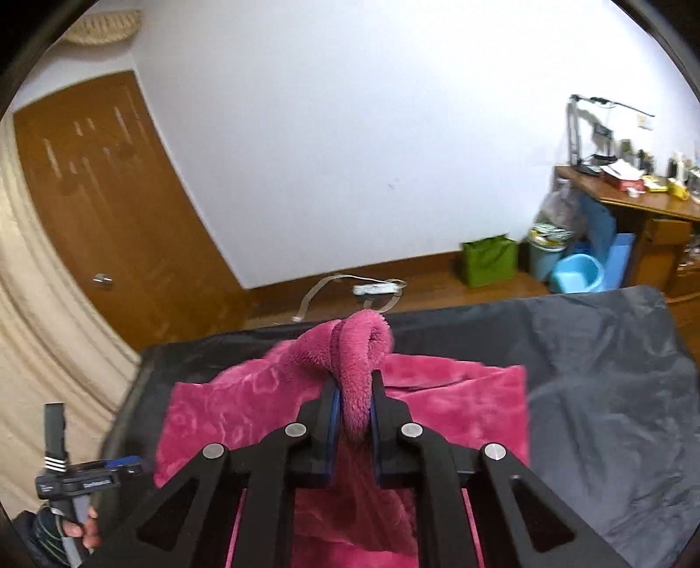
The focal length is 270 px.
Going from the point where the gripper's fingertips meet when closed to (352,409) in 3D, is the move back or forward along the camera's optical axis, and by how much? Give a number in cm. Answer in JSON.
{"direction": "back", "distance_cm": 3.2}

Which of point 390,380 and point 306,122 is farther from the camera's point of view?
point 306,122

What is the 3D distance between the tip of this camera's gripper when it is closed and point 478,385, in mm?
178

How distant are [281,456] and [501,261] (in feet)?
4.727

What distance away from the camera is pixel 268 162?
113.5cm

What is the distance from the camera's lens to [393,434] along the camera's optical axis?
77mm

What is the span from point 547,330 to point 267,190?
1.321 m

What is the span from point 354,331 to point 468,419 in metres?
0.181

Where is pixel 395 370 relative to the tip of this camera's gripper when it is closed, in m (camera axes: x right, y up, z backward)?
(0.045, -0.037, -0.158)

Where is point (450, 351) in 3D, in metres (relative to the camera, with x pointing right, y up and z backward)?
(0.134, -0.066, -0.350)

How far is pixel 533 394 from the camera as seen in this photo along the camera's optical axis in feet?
0.846

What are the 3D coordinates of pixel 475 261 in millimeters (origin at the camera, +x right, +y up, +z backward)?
(631, 216, -1275)

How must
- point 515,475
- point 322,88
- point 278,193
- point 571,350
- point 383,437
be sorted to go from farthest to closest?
1. point 278,193
2. point 322,88
3. point 571,350
4. point 383,437
5. point 515,475

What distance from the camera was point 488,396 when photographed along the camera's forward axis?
9.20 inches

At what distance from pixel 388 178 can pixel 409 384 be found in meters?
1.127

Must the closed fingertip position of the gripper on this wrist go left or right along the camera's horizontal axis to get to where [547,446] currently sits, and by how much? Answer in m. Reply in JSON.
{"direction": "right", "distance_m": 0.211}

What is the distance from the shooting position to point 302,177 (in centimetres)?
118.7

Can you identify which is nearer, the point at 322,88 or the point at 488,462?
the point at 488,462

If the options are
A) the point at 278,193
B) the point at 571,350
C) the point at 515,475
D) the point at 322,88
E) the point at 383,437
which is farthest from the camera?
the point at 278,193

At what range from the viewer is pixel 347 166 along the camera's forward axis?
114.2 centimetres

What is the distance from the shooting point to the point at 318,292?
1.649 meters

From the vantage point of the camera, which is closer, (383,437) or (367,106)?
(383,437)

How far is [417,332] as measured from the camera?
15.27 inches

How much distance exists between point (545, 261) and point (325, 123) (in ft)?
4.049

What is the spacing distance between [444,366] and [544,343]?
16.8 centimetres

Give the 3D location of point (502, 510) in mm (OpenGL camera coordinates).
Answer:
(36, -50, -43)

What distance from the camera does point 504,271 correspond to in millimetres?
1273
